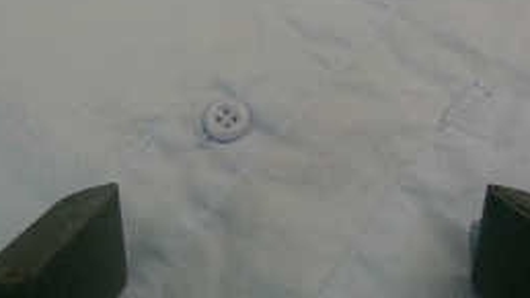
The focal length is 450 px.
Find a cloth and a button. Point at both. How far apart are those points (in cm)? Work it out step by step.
Cloth: pixel (35, 56), depth ~ 15.5 cm
Button: pixel (226, 116), depth ~ 14.2 cm
Gap across the image ~ 7.1 cm
Depth gap = 15.5 - 14.2 = 1.3 cm
Straight-line distance = sqrt(gap across the image**2 + depth gap**2) = sqrt(7.1**2 + 1.3**2) = 7.2 cm
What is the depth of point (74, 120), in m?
0.141
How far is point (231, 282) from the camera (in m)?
0.100
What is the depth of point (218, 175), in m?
0.133
